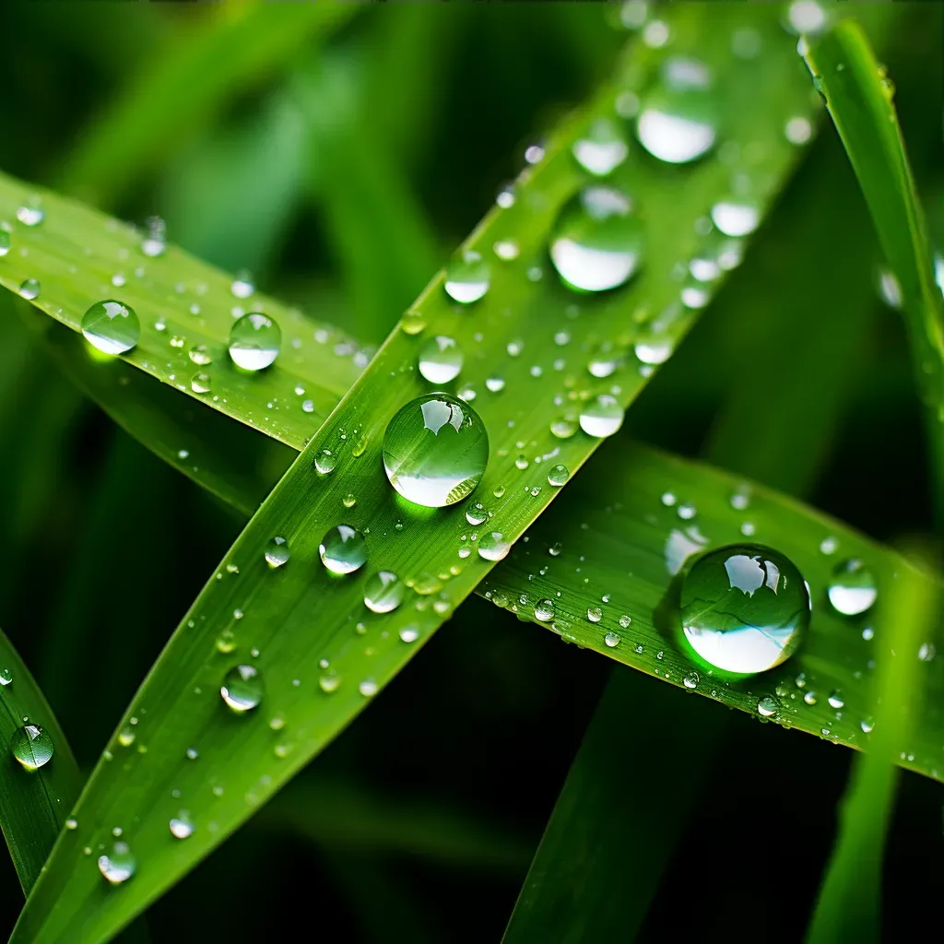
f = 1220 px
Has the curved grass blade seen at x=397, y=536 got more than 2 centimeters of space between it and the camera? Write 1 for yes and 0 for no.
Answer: 1
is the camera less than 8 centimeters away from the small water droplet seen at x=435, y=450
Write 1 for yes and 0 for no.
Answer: 1
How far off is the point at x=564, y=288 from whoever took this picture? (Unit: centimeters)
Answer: Estimated at 5.2 centimeters.
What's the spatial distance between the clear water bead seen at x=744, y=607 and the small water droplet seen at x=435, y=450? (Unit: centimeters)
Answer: roughly 1.3 centimeters
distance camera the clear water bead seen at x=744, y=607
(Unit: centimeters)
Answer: Close to 4.5 centimeters.
